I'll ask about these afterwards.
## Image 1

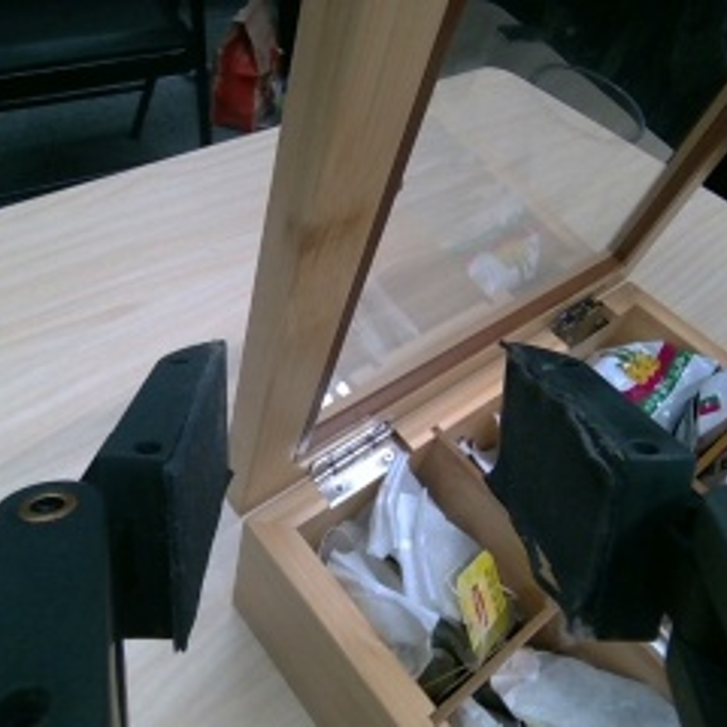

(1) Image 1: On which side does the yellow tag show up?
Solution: right
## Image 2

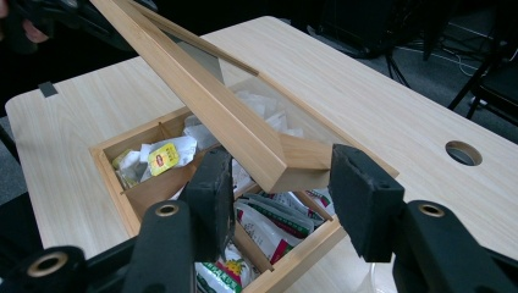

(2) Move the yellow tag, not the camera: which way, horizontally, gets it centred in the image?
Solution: right
